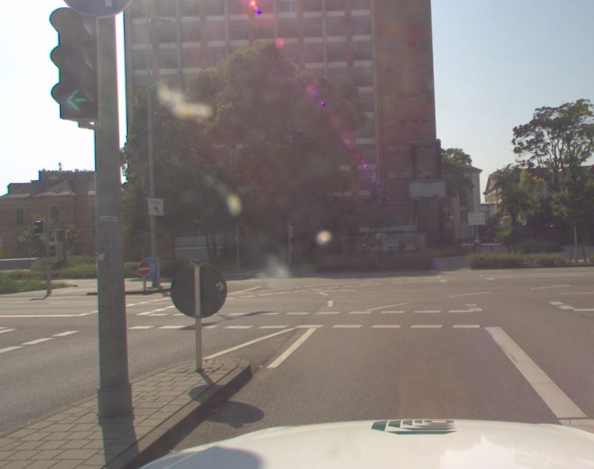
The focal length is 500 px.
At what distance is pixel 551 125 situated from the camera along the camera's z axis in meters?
53.8

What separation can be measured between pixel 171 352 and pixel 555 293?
30.1ft

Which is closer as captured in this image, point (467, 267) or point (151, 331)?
point (151, 331)

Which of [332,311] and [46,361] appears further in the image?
[332,311]

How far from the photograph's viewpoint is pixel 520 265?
27.7 meters

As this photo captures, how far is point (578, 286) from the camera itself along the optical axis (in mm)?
13471

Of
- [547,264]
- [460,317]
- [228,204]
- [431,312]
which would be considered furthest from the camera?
[228,204]

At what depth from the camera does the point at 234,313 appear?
11.8 m

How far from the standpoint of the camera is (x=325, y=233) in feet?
166

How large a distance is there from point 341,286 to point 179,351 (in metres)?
12.4

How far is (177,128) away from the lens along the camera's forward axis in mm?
43599

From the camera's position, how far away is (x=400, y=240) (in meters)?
40.5

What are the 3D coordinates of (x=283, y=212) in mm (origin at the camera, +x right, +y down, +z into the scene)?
(-777, -1770, 42768)

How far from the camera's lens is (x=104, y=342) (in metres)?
9.26

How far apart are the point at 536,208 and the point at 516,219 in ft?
10.4

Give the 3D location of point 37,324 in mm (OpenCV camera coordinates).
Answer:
(-5545, 1957, 12727)

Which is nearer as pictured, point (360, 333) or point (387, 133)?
point (360, 333)

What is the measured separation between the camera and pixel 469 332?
7.35 m

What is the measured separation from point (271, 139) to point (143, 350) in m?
45.3

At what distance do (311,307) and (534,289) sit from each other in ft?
21.5

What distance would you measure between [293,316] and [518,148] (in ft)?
169

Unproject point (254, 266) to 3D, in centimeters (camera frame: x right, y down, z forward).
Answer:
(-313, 260, 4309)

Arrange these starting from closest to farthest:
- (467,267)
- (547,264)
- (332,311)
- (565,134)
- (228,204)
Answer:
(332,311) < (547,264) < (467,267) < (228,204) < (565,134)
